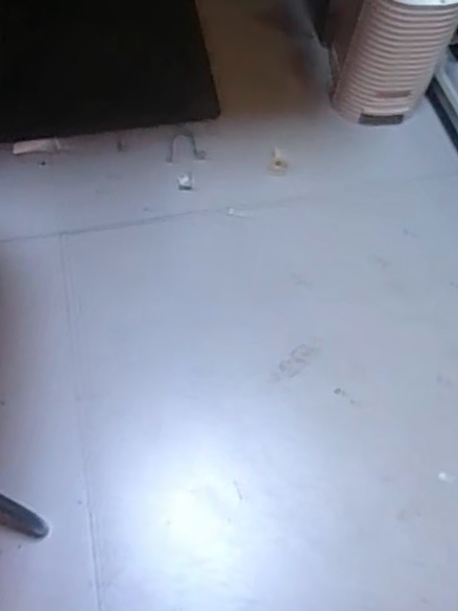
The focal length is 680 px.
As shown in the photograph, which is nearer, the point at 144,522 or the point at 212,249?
the point at 144,522

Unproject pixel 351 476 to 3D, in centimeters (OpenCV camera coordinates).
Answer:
(14.9, 20.8, 88.6)

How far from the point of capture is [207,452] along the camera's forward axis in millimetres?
898

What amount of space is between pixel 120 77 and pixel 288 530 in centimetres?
84.5

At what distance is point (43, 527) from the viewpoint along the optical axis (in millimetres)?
811

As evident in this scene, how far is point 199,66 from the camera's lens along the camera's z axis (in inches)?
49.13

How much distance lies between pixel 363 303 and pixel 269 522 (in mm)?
319

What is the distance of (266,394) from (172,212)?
1.008 feet

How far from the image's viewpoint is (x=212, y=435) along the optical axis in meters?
0.91

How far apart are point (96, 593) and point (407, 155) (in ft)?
2.48

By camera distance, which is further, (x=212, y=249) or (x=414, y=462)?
(x=212, y=249)

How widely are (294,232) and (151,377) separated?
0.980 ft

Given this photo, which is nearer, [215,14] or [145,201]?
[145,201]

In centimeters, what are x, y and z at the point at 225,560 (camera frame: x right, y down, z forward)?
(-0.6, 29.6, 84.5)

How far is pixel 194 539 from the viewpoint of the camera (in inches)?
33.50

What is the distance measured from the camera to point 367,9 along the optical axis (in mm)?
918

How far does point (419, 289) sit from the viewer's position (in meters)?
0.99

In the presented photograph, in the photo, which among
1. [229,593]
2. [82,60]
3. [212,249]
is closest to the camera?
[229,593]

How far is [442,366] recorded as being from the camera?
950 mm

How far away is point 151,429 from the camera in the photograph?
909 mm

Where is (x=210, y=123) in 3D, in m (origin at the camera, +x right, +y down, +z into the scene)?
(-0.030, -0.294, 1.074)

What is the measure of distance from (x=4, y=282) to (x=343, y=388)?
0.49 m

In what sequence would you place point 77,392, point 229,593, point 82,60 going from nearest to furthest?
point 229,593
point 77,392
point 82,60
